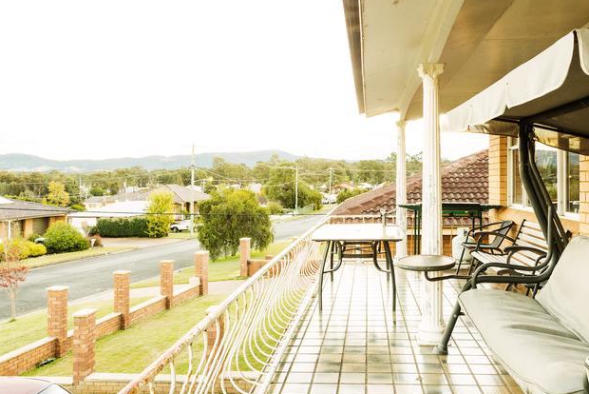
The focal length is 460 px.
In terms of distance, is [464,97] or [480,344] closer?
[480,344]

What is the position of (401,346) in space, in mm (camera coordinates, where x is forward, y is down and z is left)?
(3462, 1166, -835)

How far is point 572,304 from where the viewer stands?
2.46m

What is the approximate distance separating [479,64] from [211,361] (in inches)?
178

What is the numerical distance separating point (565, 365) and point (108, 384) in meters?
10.9

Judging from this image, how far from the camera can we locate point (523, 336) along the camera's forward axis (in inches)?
80.1

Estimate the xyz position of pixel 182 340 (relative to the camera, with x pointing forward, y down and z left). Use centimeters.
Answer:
(173, 53, 40)

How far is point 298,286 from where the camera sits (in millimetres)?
6203

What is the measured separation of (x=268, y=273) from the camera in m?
3.59

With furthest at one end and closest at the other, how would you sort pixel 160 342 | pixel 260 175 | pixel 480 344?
1. pixel 260 175
2. pixel 160 342
3. pixel 480 344

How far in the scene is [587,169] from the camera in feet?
12.9

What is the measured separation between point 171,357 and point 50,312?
1528 cm

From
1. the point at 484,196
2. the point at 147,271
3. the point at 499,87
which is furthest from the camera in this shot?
the point at 147,271

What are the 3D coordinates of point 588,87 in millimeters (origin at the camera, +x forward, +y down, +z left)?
(2062, -510, -1372)

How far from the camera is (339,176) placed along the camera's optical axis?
60669 millimetres

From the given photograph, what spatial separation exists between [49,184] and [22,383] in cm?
8227

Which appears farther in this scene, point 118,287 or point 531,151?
point 118,287

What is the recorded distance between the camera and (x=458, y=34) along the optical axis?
11.3ft

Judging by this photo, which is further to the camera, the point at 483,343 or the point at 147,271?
the point at 147,271

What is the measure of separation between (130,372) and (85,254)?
46.4m

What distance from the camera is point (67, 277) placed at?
40.6 m

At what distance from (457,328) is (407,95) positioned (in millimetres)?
3760

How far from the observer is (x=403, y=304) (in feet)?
15.9
